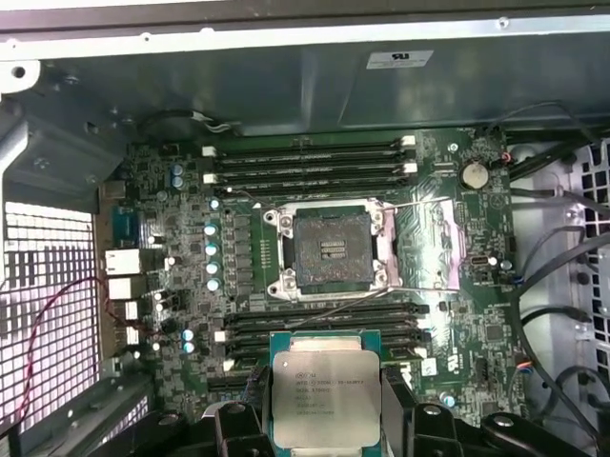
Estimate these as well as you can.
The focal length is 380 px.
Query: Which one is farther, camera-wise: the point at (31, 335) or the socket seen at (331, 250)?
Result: socket seen at (331, 250)
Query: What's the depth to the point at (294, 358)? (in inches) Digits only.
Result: 5.9
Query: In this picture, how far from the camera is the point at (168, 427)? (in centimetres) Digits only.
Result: 9.9
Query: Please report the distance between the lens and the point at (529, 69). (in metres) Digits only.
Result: 0.202
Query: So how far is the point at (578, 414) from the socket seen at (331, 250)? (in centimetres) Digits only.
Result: 21.5
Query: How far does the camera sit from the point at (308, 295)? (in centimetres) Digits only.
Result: 28.9
